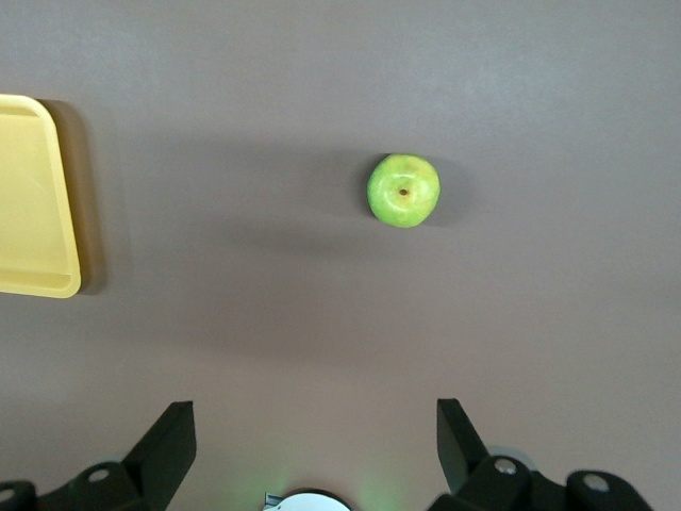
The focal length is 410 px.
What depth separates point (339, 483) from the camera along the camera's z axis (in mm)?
647

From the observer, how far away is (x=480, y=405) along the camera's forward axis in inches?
22.29

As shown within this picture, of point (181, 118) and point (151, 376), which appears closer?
point (181, 118)

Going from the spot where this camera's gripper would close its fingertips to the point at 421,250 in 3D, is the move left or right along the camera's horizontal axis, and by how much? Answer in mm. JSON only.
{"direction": "right", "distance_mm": 107}

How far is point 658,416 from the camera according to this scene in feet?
1.757

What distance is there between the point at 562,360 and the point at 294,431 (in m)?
0.393

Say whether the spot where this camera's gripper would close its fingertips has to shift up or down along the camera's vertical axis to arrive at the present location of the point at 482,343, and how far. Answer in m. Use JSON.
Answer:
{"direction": "down", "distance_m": 0.052}

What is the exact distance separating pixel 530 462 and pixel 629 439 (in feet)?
0.435

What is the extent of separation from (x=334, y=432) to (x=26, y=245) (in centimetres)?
51.8

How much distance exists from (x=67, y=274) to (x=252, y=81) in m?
0.381

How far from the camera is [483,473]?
0.335 feet

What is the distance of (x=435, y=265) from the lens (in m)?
0.509

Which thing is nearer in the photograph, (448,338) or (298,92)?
(298,92)

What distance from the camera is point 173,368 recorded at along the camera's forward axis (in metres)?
0.616

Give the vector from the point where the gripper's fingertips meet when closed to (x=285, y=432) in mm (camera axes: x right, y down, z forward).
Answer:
(-77, 209, 464)

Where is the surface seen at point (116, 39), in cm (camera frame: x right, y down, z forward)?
(-26.2, -25.1, 47.2)

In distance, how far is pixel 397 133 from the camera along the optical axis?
465mm

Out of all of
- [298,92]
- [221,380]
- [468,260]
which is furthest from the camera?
[221,380]

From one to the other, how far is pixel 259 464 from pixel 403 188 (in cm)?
50.6

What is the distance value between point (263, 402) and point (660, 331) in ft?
1.756

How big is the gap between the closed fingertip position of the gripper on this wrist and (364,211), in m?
0.356

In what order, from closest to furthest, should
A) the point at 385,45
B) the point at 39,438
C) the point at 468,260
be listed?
the point at 385,45 < the point at 468,260 < the point at 39,438

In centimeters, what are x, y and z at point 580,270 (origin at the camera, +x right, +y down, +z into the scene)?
(28.3, 1.6, 48.7)

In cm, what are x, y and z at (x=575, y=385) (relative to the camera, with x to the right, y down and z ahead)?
(30.5, 16.9, 53.7)

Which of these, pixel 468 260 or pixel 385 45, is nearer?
pixel 385 45

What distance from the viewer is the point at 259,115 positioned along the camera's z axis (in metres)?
0.479

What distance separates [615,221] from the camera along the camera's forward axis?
46.4 centimetres
